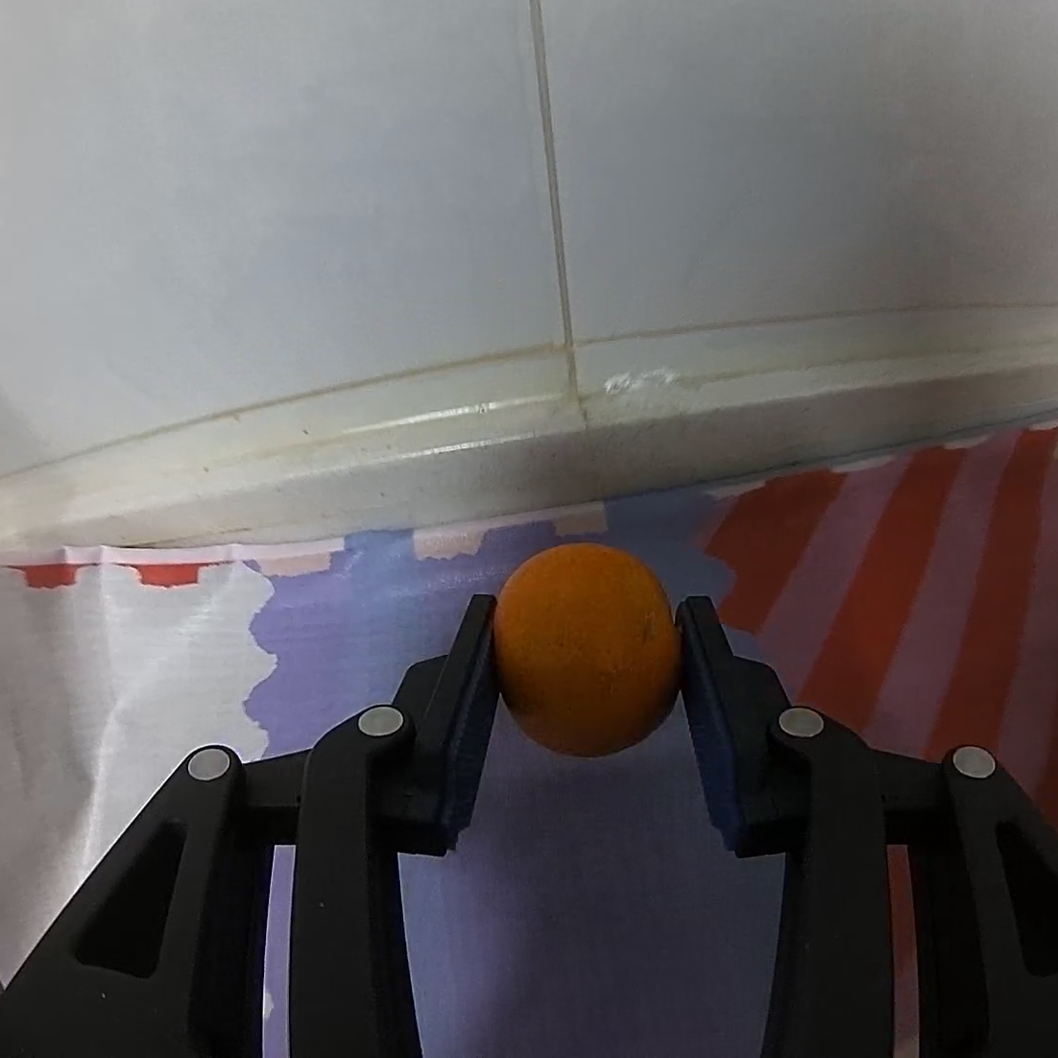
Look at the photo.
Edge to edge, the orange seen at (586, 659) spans 0.03 meters.
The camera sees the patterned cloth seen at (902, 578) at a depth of 0.17 meters.
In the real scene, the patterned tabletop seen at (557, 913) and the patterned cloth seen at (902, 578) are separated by 0.15 meters, point to point.
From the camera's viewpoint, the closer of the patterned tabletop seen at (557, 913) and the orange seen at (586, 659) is the orange.
